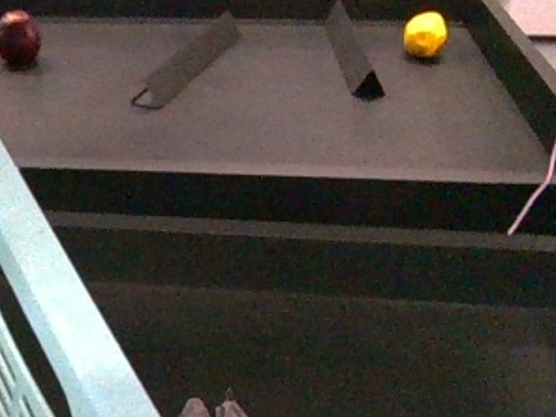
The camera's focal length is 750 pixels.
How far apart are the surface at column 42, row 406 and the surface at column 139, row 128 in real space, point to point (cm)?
Straight line: 83.1cm.
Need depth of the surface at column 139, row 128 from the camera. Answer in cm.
I'd estimate 106.0cm.
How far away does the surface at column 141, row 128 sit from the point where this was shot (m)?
Close to 1.060m.
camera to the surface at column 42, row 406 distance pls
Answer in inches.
Depth: 10.1in.
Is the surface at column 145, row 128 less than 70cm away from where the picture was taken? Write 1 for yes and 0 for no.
0
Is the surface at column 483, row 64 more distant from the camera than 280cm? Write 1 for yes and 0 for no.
0
